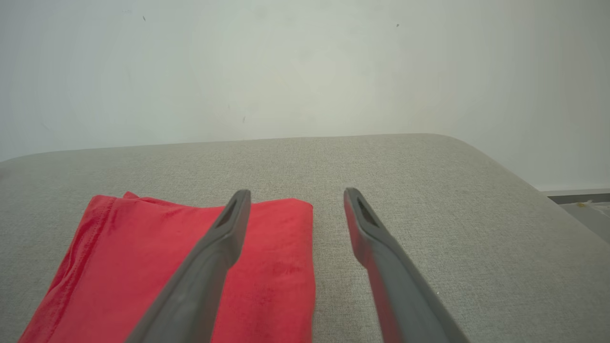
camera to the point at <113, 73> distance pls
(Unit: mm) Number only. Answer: 555
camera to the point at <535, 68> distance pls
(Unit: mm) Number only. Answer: 550
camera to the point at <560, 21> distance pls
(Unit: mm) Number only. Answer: 497
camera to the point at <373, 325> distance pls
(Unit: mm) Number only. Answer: 172
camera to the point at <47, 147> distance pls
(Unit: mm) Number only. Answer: 647
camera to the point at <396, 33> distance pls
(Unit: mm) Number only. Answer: 518
